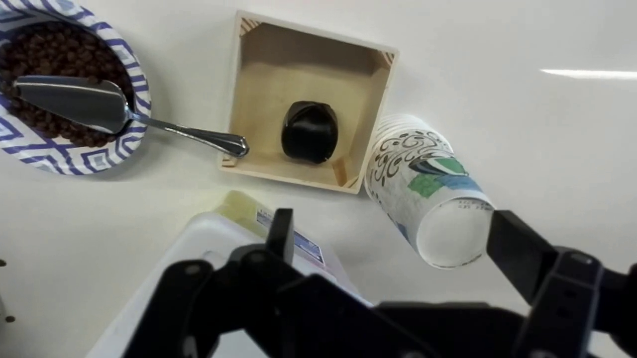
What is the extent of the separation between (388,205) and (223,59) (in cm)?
20.6

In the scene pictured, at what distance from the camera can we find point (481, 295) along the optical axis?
49.6cm

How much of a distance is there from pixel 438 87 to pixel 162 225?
13.23 inches

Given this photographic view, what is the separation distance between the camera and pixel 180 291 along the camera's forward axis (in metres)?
0.098

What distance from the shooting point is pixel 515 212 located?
44.4cm

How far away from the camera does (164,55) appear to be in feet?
1.116

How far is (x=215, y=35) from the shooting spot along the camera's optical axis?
1.105 feet

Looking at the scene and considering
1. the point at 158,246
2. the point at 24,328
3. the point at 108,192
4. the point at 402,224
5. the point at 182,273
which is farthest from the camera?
the point at 24,328

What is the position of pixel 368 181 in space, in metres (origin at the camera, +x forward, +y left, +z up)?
(0.345, -0.044, -0.001)

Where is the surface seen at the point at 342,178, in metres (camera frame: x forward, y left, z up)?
(0.348, -0.020, 0.002)

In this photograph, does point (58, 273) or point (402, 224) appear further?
point (58, 273)

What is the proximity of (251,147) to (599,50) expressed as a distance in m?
0.369

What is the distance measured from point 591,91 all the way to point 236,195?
1.296ft

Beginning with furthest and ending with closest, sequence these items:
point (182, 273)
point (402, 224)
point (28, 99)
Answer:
point (28, 99) → point (402, 224) → point (182, 273)

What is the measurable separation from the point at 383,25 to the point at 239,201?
0.740 feet

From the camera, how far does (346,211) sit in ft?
1.395

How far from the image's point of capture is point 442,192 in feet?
0.786

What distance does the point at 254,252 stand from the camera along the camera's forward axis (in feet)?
0.381

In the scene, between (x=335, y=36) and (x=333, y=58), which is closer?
(x=335, y=36)

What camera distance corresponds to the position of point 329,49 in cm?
34.8

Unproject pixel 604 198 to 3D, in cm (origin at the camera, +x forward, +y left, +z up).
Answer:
(44.6, -34.6, -2.2)

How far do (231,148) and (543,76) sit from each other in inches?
12.75

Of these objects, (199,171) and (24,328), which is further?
(24,328)
